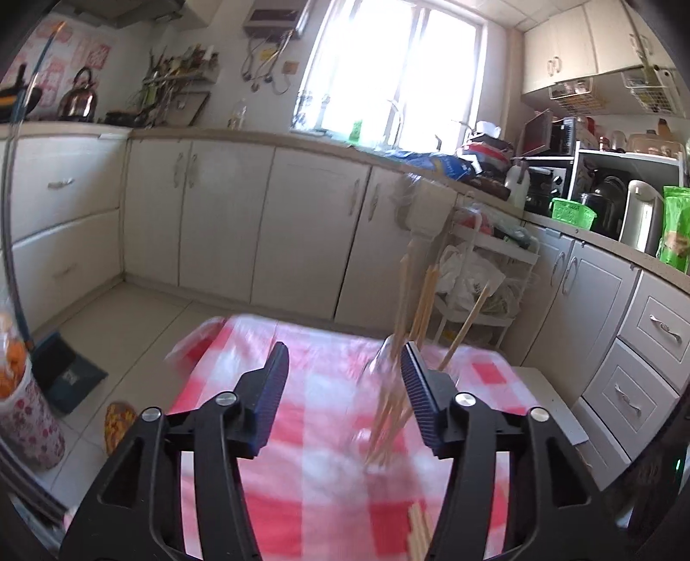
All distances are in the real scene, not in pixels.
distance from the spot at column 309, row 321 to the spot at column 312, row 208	49.0 cm
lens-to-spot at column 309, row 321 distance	116.5 cm
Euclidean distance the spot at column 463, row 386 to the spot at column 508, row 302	65.2 cm
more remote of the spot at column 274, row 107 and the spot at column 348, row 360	The spot at column 274, row 107
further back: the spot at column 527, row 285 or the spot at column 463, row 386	The spot at column 527, row 285
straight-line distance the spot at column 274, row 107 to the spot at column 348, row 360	149.3 cm
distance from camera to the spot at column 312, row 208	98.3 cm
